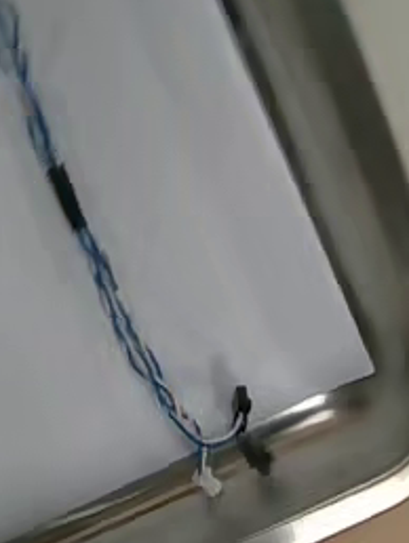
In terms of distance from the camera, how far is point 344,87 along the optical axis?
217 millimetres

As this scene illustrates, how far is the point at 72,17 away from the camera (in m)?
0.230

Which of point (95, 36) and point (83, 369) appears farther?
point (83, 369)

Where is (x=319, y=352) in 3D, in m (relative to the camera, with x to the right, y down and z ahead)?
(0.036, 0.025, 0.262)

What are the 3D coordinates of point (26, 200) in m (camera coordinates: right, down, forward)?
(-0.052, -0.021, 0.239)

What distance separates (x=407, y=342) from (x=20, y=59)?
138 mm

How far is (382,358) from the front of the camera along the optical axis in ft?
0.852

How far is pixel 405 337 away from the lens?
0.247 metres

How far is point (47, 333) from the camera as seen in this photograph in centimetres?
24.9

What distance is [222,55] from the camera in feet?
0.781

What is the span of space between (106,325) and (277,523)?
0.075m

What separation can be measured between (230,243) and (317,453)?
0.070 m

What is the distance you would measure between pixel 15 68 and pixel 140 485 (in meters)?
0.132

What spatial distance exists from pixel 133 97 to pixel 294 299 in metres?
0.078

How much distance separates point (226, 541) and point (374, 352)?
72 millimetres

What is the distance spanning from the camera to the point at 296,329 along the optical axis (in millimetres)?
260

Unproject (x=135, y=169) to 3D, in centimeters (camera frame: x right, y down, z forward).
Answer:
(-2.0, -3.0, 24.2)

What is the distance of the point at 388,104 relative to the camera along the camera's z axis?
251 millimetres

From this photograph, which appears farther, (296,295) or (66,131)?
(296,295)

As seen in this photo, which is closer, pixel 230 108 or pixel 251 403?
pixel 230 108

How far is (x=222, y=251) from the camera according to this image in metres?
0.251
